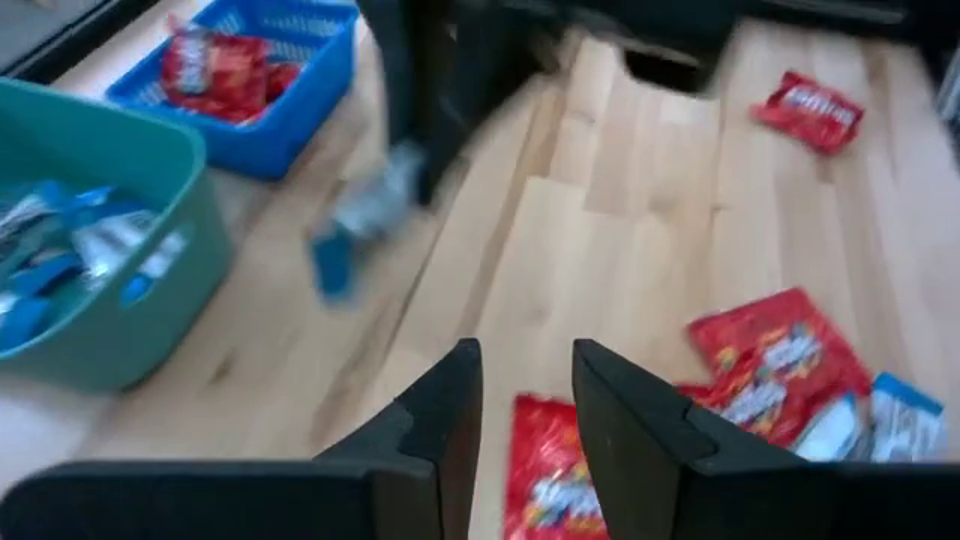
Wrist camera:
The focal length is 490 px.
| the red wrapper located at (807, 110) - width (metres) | 0.069 |
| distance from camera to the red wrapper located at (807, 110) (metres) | 0.388 |
